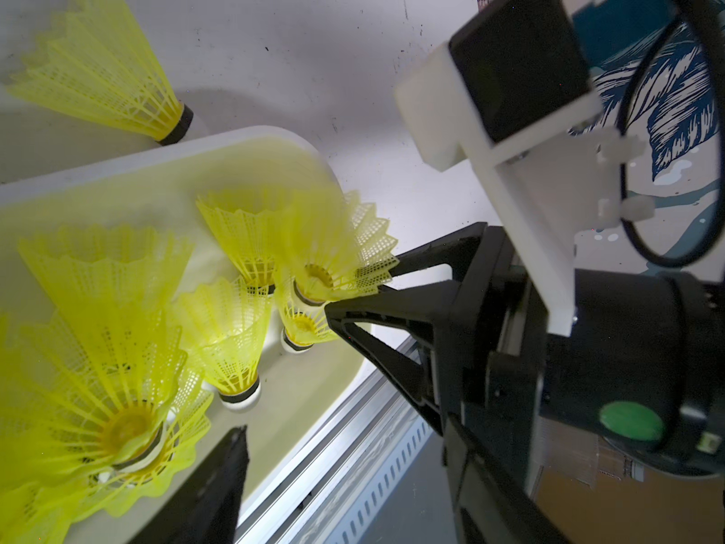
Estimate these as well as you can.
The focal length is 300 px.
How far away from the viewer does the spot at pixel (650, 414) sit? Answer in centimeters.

9.7 cm.

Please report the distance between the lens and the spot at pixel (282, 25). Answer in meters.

0.231 m.

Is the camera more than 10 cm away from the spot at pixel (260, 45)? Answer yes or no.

Yes.

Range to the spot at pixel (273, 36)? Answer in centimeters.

22.6 cm.

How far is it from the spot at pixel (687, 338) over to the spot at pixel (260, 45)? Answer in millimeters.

275 mm.

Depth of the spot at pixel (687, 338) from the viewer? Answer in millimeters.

96 mm.

